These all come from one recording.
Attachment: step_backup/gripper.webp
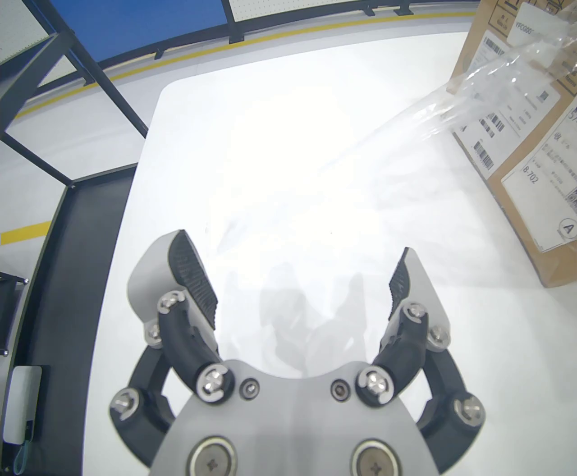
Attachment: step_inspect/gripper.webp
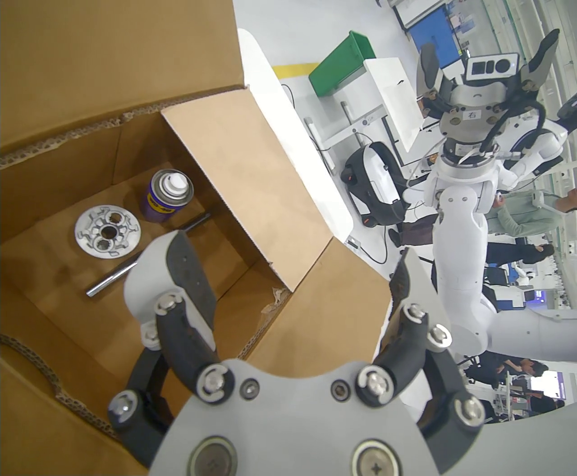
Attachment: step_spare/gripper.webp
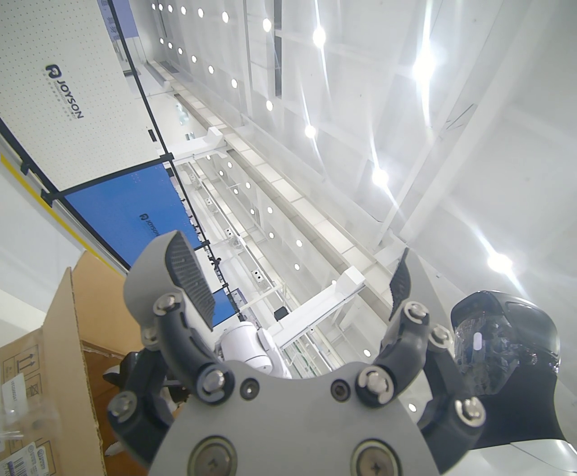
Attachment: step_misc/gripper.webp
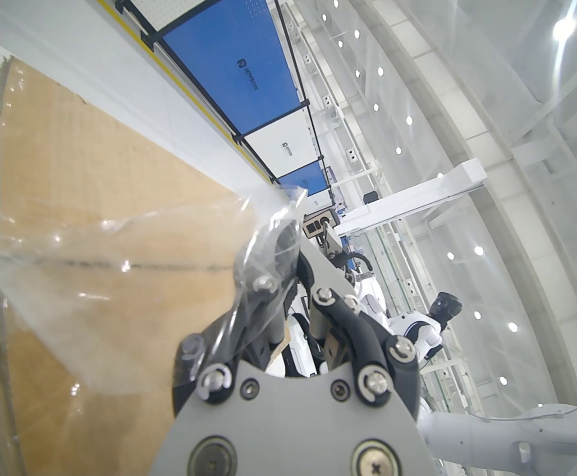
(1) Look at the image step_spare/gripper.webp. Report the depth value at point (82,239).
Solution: 80.3 inches.
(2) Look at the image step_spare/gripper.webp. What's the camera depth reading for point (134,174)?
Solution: 79.9 inches.
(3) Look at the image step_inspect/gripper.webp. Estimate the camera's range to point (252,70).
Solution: 19.1 inches.
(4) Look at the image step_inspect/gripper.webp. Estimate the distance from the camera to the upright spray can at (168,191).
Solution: 9.0 inches.
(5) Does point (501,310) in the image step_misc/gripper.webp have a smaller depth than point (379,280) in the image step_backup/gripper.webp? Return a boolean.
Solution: False
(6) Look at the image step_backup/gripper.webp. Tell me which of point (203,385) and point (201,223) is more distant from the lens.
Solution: Point (201,223).
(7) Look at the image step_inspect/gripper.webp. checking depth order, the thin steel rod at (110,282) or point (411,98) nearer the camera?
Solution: The thin steel rod at (110,282).
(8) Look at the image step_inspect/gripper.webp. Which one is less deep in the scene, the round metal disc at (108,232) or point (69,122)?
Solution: Point (69,122).
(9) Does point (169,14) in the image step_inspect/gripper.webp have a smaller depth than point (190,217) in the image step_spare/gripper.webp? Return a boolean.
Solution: True
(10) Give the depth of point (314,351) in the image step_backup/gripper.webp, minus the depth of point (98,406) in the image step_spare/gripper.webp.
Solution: -10.3 inches.
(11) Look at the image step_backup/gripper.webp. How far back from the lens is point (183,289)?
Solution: 3.6 inches.
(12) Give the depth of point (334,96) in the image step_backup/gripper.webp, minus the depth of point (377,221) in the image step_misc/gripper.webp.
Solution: -227.6 inches.
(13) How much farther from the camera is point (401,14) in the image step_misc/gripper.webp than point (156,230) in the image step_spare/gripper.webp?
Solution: 112.3 inches.
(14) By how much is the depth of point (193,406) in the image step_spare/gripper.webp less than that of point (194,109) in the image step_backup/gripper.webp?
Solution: 10.7 inches.
